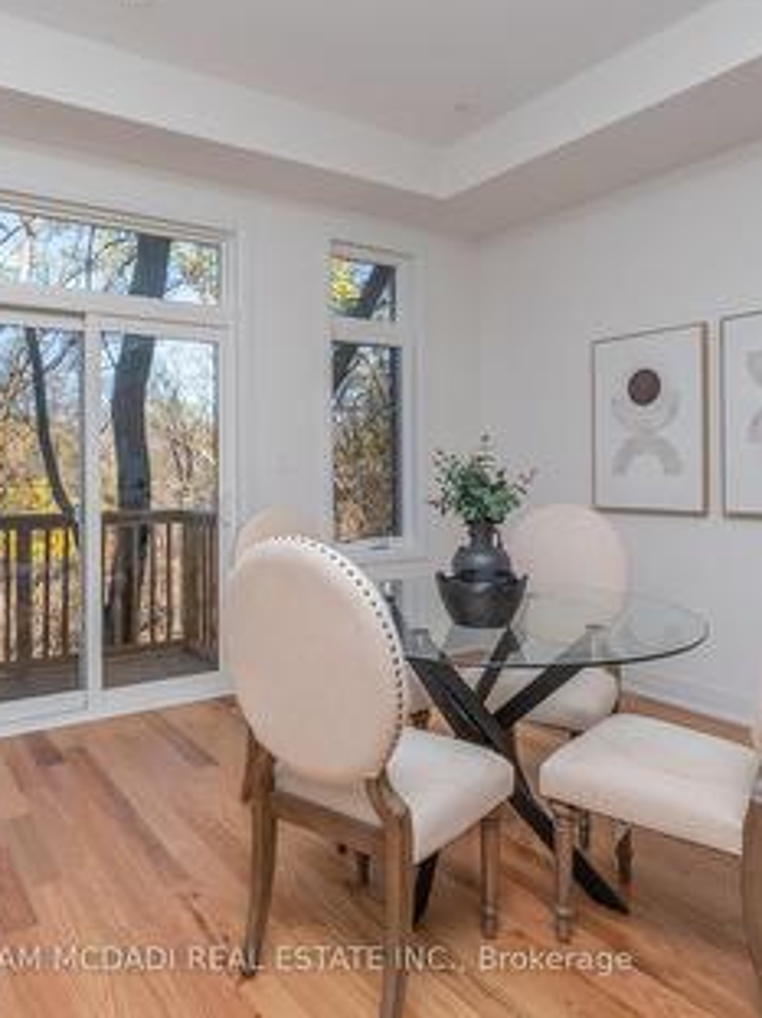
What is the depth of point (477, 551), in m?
2.45
